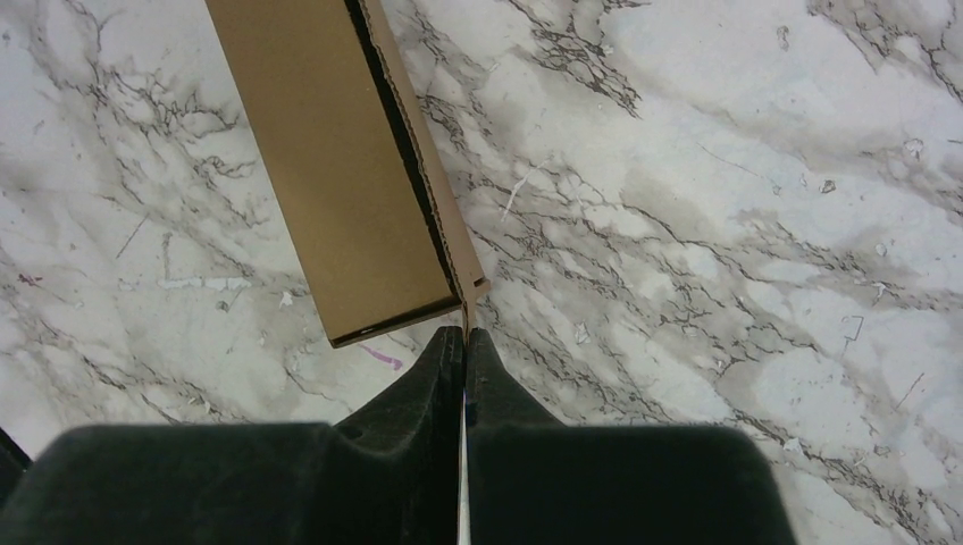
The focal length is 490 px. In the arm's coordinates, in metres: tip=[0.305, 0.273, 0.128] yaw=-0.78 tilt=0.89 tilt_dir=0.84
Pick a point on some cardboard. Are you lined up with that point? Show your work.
Cardboard: pixel (359, 181)
Where the gripper would land, going straight down: (489, 314)
Error right in the picture ~ -0.038 m
Error up in the picture ~ 0.051 m
Picture right, in the arm's axes = (cos(yaw), sin(yaw)) = (cos(-0.78), sin(-0.78)) = (0.711, -0.703)
Picture up, in the arm's axes = (-sin(yaw), cos(yaw)) = (0.703, 0.711)
Move = error right * picture right + error up * picture up = -0.038 * (0.711, -0.703) + 0.051 * (0.703, 0.711) = (0.009, 0.063) m
Goal = tip + move = (0.305, 0.273) + (0.009, 0.063) = (0.314, 0.336) m
Length of the move = sqrt(0.009**2 + 0.063**2) = 0.064 m
Lined up (within 0.02 m)? 0.064 >= 0.02, so no
